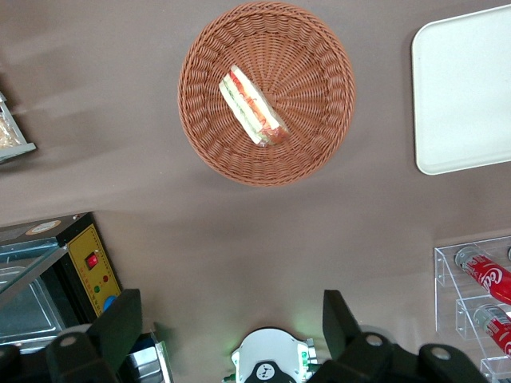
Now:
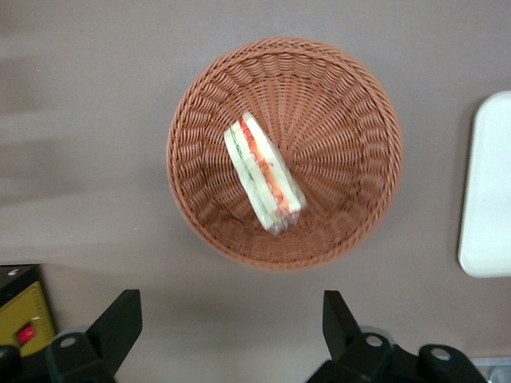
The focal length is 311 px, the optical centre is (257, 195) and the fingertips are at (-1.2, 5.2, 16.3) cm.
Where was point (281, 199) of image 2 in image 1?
[264, 121]
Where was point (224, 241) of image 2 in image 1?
[230, 169]
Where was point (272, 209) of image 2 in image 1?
[259, 129]
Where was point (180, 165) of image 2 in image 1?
[189, 113]
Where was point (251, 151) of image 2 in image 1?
[240, 92]
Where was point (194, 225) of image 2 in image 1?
[206, 158]
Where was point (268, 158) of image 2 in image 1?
[253, 95]
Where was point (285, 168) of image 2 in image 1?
[267, 104]
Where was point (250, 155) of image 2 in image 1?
[239, 96]
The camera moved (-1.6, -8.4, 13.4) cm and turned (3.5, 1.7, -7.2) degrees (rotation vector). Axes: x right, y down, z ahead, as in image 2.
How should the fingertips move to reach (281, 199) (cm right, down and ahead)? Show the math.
In image 1: (264, 121)
Lens distortion: small
With the camera's turn undone = (264, 121) rotated by (-3.5, -1.7, 7.2) degrees = (263, 142)
Shift in y = 142 - 199 = -57 px
Pixels from centre = 142 - 195 = -53 px
Depth = (focal length * move down - pixels from centre * move ahead) / shift = (311 * (-8.4) - (-53) * 13.4) / (-57) = (-2612.4 - (-710.2)) / (-57) = -1902.2 / (-57) = 33.4 cm
Right of the camera = (x - centre x) * depth / focal length = (281 - 257) * 33.4 / 311 = 2.6 cm
Down from the camera = (y - centre y) * depth / focal length = (199 - 195) * 33.4 / 311 = 0.4 cm
From the fingertips = (right, down, depth) - fingertips = (2.6, 0.4, 33.4) - (-1.2, 5.2, 16.3) = (3.8, -4.8, 17.1) cm
Between the fingers? no
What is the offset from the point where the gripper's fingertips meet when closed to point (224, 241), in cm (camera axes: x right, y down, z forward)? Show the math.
In image 1: (230, 169)
Lens distortion: small
With the camera's turn undone = (230, 169) rotated by (-3.5, -1.7, 7.2) degrees = (223, 184)
Shift in y = 184 - 241 = -57 px
Pixels from centre = 184 - 195 = -11 px
Depth = (focal length * move down - pixels from centre * move ahead) / shift = (311 * (-8.4) - (-11) * 13.4) / (-57) = (-2612.4 - (-147.4)) / (-57) = -2465 / (-57) = 43.2 cm
Right of the camera = (x - centre x) * depth / focal length = (224 - 257) * 43.2 / 311 = -4.6 cm
Down from the camera = (y - centre y) * depth / focal length = (241 - 195) * 43.2 / 311 = 6.4 cm
From the fingertips = (right, down, depth) - fingertips = (-4.6, 6.4, 43.2) - (-1.2, 5.2, 16.3) = (-3.4, 1.2, 26.9) cm
Between the fingers? no
